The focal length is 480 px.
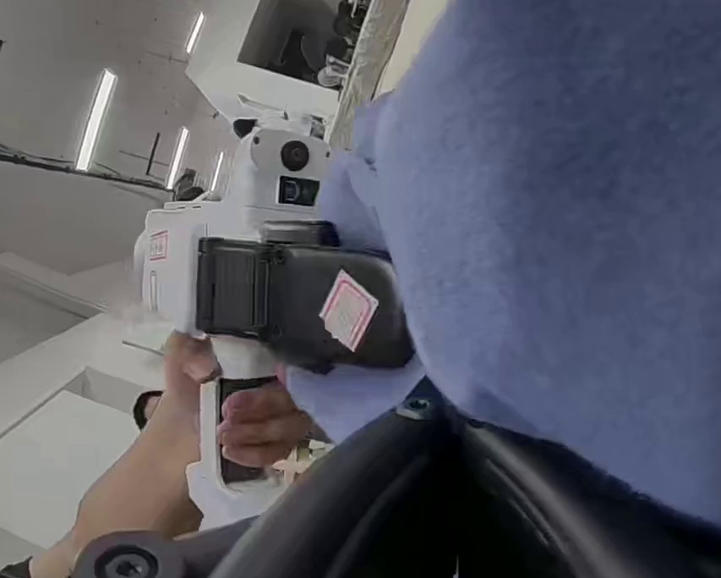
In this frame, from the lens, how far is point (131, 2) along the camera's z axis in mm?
5849

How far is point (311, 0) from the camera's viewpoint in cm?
673.1

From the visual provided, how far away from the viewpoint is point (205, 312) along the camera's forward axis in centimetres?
20.3

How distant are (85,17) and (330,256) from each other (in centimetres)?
739.0

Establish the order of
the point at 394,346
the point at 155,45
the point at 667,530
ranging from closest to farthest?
1. the point at 667,530
2. the point at 394,346
3. the point at 155,45

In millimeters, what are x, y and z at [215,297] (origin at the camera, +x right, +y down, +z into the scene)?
(-61, 5, 200)

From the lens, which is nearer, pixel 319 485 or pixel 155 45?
pixel 319 485

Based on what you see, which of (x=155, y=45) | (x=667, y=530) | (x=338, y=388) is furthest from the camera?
(x=155, y=45)

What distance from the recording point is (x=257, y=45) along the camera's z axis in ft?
22.595

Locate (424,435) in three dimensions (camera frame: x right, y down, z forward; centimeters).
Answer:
(1.1, 2.8, 8.9)

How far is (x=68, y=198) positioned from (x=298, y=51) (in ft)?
13.802

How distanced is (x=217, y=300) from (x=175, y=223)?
52 mm

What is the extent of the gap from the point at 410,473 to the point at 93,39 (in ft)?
24.757

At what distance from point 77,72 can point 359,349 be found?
24.228ft

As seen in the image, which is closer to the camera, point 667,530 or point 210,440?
point 667,530

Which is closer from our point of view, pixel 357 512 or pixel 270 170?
pixel 357 512

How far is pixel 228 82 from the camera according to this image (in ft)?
22.557

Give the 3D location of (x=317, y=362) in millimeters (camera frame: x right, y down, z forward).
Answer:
(-15, 25, 166)

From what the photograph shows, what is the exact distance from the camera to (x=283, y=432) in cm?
25.7

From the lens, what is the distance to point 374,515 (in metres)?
0.075

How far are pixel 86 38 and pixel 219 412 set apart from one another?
7.328 meters

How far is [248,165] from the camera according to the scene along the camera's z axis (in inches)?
8.06

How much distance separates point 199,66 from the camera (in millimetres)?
6749
